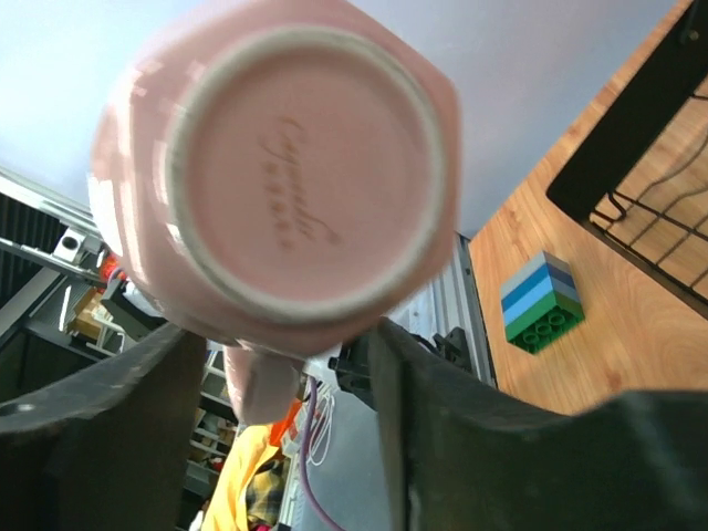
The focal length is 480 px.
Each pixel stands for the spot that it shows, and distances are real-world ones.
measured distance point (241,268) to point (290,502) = 94.3 centimeters
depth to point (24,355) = 386.9 centimeters
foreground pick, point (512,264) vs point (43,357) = point (512,264)
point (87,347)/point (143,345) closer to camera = point (143,345)
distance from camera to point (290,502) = 89.6 centimeters
